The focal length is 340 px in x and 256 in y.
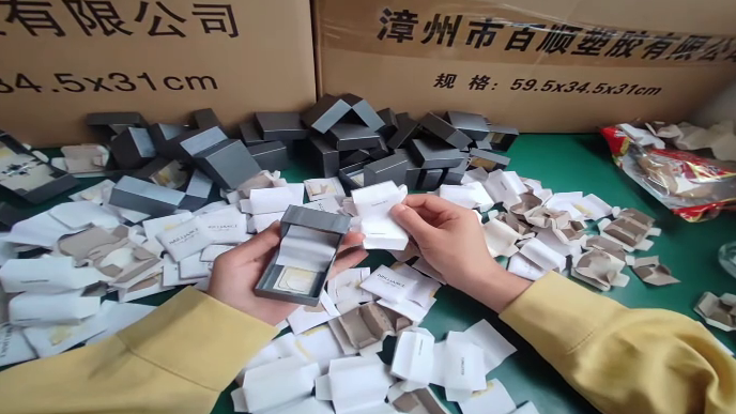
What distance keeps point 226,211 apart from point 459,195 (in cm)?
24.8

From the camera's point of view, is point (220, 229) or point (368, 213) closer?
point (368, 213)

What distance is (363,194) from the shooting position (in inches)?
11.41

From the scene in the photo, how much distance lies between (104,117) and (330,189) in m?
0.252

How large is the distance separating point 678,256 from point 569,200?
0.140 m

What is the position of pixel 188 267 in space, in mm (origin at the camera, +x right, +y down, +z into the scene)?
(-153, 68, 311)

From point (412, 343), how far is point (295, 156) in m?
0.307

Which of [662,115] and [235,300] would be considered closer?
[235,300]

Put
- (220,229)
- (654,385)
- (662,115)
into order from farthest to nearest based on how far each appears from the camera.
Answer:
1. (662,115)
2. (220,229)
3. (654,385)

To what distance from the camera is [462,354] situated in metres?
0.277

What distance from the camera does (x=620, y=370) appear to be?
23.8 cm

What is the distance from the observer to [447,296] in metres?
0.322

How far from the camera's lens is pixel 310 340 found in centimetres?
28.9

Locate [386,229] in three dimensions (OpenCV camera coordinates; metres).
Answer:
(0.017, 0.026, 0.299)

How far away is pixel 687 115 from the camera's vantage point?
0.503m

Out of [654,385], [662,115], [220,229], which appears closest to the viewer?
[654,385]

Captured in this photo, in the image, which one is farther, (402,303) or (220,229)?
(220,229)

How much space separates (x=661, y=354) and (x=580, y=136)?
1.402ft

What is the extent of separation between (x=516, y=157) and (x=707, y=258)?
296mm

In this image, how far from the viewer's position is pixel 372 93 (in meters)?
0.414

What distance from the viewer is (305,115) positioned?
1.322ft

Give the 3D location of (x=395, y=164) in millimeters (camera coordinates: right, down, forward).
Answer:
(29, -60, 354)

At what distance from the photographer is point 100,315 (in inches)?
11.57
